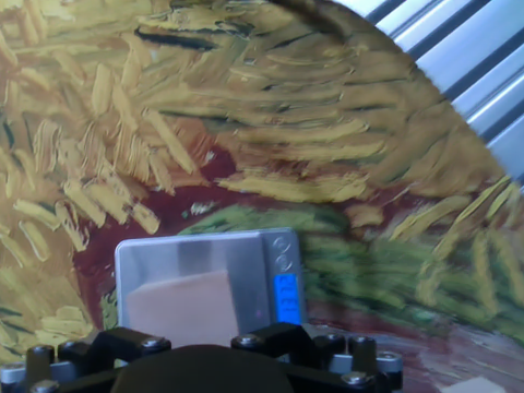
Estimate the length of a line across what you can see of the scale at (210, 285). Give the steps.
Actual size ~ 12.5 cm
Opposite edges: (118, 296), (301, 282)
Size in pixels = sqrt((301 - 118)**2 + (296 - 282)**2) = 184 px
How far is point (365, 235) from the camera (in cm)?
34.6
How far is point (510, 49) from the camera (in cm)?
36.2
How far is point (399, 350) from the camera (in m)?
0.336
